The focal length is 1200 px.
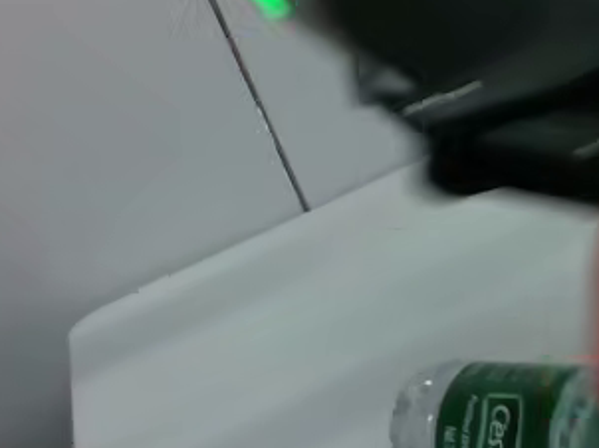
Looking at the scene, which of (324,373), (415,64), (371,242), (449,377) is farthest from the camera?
(371,242)

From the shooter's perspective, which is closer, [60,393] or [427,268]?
[427,268]

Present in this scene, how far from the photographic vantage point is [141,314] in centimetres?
87.4

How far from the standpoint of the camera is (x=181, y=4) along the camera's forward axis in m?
0.88

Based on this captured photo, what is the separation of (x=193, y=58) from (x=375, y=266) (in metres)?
0.22

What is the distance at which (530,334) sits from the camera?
61.3 centimetres

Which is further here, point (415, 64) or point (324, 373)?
point (324, 373)

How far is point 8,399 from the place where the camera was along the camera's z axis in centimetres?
93.3

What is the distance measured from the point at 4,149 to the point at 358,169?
0.26 metres

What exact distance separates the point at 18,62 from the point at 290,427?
1.231ft

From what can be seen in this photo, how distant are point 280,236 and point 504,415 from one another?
48.0cm

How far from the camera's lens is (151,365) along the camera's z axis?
2.549 feet

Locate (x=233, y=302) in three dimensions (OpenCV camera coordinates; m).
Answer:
(-0.045, 0.053, 0.824)

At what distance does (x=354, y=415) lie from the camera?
0.61m

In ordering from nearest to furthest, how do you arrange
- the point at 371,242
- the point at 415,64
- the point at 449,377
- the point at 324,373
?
the point at 415,64 → the point at 449,377 → the point at 324,373 → the point at 371,242

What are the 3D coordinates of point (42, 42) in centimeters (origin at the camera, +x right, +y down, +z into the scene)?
(-17.6, -12.5, 86.8)

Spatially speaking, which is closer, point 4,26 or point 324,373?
point 324,373

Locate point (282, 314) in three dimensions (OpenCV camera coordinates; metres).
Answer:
(-0.011, 0.058, 0.773)

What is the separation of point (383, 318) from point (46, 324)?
322mm

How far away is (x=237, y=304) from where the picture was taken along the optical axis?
81.7 centimetres

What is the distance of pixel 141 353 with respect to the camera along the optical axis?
0.81 meters

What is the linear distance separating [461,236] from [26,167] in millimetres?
322

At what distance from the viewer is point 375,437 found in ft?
1.91
